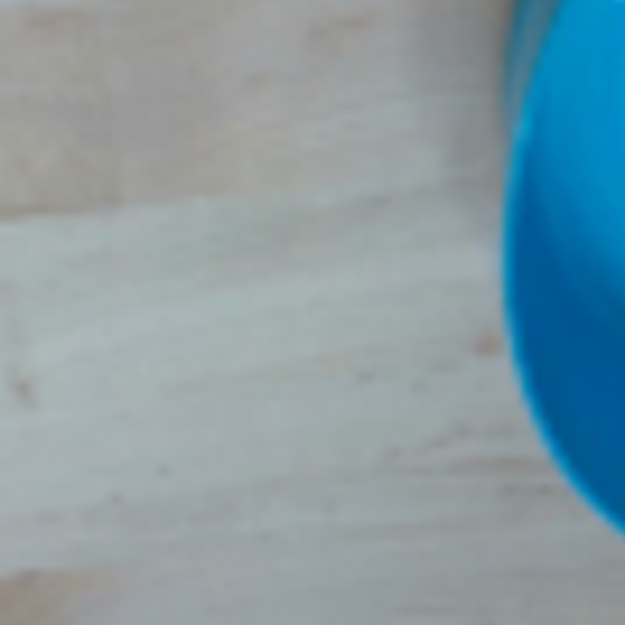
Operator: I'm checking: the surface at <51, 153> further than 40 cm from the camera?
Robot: no
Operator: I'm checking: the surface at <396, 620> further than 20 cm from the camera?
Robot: yes
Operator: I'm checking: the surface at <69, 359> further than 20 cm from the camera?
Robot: yes
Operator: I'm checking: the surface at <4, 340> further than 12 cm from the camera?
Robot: yes
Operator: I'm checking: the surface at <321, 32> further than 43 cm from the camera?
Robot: no
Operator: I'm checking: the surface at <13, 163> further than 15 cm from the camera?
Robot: yes
